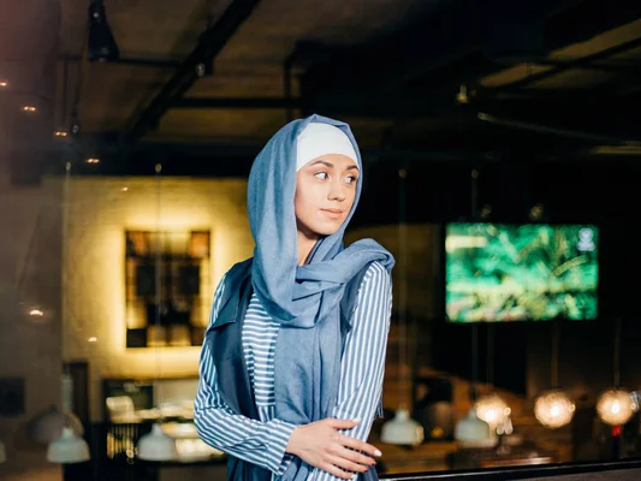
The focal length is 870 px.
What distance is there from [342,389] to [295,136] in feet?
1.57

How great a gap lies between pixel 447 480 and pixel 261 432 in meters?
2.02

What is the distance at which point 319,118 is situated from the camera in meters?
1.70

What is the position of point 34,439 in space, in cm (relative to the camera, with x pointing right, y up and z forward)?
(-167, -116, 508)

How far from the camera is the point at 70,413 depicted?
520cm

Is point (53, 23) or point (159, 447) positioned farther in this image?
point (159, 447)

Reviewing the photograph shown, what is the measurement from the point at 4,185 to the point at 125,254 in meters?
0.86

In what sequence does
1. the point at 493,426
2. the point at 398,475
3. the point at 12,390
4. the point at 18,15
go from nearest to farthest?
the point at 398,475 < the point at 18,15 < the point at 12,390 < the point at 493,426

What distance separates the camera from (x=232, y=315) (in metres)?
1.68

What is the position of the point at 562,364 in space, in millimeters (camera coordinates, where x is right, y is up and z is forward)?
(2034, -1047, 7267)

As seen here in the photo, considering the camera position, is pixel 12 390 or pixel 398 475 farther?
pixel 12 390

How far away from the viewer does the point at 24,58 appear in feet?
14.4

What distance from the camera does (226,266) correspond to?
5.47 m

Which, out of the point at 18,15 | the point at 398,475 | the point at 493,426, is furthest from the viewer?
the point at 493,426

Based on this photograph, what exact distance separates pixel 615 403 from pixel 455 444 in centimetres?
128

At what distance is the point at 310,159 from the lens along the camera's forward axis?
1.68m

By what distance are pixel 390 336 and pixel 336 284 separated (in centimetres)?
513

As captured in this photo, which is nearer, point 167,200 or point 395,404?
point 167,200

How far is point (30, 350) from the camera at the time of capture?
4940 millimetres

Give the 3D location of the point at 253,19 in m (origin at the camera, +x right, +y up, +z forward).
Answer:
(-0.35, 1.14, 4.47)

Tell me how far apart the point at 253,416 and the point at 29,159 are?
3.67m

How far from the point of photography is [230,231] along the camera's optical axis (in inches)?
212

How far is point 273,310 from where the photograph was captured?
161 centimetres
